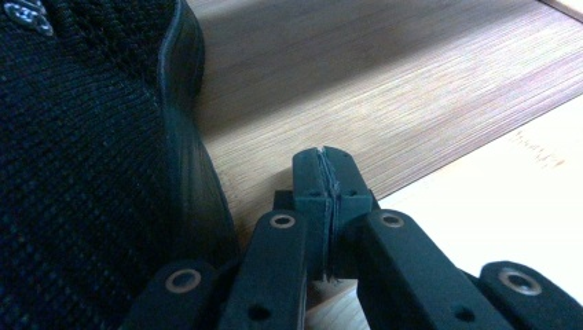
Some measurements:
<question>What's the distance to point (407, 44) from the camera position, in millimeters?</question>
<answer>Roughly 157 millimeters.</answer>
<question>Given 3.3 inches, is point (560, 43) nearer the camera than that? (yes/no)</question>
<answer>No</answer>
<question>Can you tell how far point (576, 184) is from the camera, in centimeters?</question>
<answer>Estimated at 11.2 centimeters.</answer>
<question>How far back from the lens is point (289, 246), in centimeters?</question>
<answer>Its depth is about 6.1 centimeters.</answer>
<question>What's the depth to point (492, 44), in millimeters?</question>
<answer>It's roughly 152 millimeters from the lens.</answer>
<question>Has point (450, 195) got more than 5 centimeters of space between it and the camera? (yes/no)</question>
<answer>Yes</answer>
